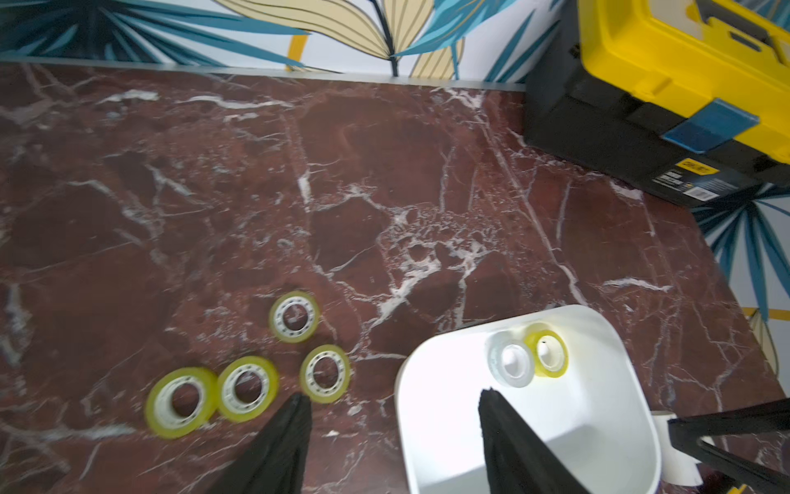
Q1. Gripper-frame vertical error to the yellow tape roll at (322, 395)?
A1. 14.1cm down.

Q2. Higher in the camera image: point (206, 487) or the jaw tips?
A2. The jaw tips.

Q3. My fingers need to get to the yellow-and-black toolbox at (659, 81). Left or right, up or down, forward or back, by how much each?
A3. 29.5cm to the right, 10.2cm up, 28.7cm forward.

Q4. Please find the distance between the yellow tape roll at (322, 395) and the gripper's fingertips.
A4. 18.8cm.

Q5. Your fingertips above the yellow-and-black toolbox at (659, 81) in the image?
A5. No.

